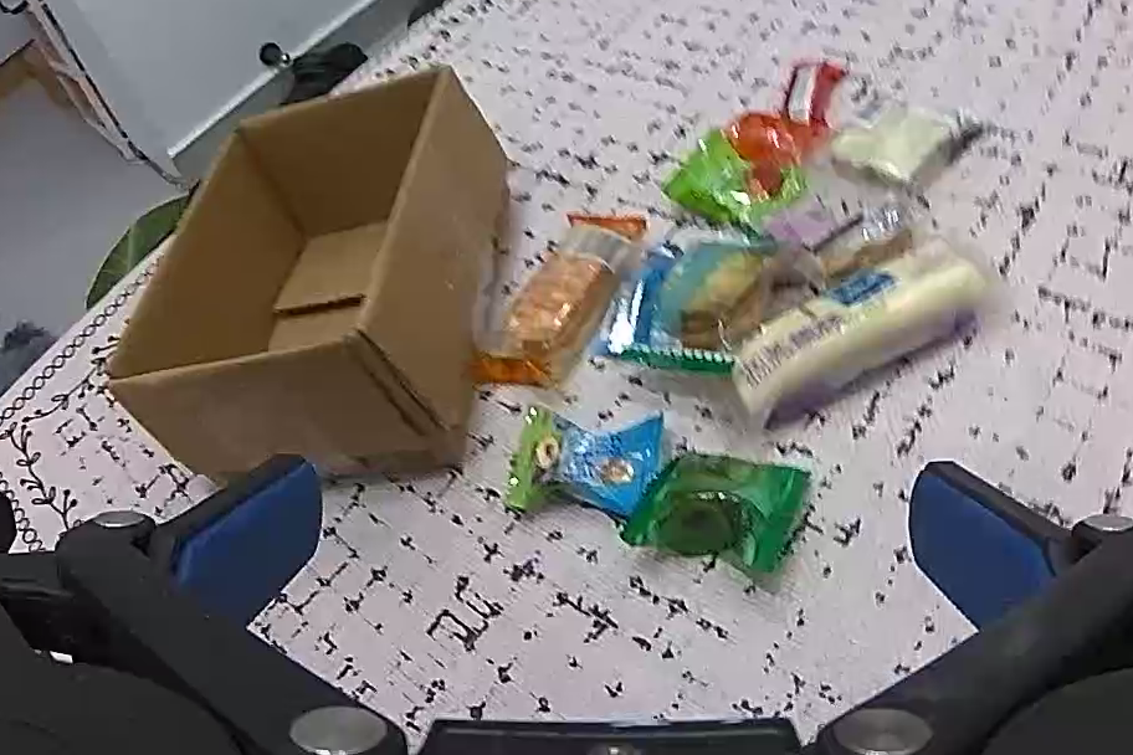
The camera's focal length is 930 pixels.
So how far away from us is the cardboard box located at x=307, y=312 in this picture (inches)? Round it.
Close to 20 inches.
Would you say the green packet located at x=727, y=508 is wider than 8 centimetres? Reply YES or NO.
NO
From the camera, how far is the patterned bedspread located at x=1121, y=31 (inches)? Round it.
The patterned bedspread located at x=1121, y=31 sits about 19 inches away.
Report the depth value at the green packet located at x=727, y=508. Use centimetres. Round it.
Its depth is about 32 centimetres.
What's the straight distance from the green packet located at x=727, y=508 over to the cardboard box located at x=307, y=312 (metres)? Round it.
It comes to 0.29 metres.
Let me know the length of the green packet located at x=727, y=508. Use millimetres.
It's 57 millimetres long.
